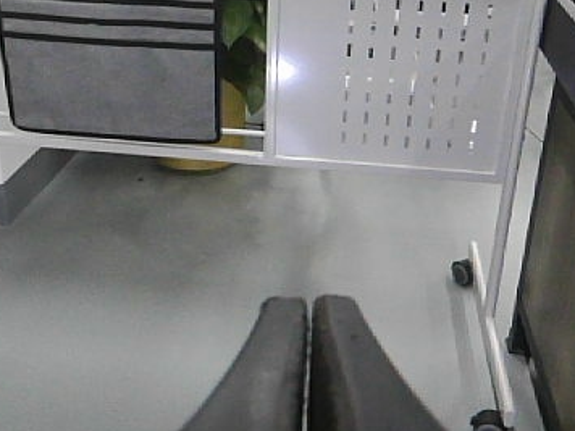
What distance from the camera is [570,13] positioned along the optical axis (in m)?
1.196

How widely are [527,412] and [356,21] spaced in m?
0.793

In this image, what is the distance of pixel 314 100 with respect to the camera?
56.92 inches

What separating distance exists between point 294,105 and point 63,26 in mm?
437

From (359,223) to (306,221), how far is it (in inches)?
5.55

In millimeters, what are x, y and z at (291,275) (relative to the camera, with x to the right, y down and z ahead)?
(8, 140, 1881)

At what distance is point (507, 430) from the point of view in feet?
4.859

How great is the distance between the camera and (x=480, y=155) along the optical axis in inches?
57.18

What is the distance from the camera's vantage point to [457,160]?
4.791 feet

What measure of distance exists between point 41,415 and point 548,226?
3.330 ft

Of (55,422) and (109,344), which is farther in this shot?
(109,344)

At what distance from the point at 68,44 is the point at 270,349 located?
57.54 inches

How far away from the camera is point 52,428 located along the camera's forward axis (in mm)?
1435

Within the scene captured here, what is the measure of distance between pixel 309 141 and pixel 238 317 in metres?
0.453

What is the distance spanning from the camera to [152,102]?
147.0 cm

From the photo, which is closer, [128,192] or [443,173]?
[443,173]

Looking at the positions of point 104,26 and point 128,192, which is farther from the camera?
point 128,192

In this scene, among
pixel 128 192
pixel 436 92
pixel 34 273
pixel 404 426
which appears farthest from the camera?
pixel 128 192

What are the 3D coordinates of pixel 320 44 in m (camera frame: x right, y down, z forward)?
(0.058, -0.304, 1.401)

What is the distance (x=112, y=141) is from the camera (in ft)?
4.980

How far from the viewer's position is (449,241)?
206.2 centimetres

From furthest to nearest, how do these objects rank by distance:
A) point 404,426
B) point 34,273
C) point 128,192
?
point 128,192, point 34,273, point 404,426

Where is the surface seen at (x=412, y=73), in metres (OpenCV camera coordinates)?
(0.221, -0.252, 1.399)
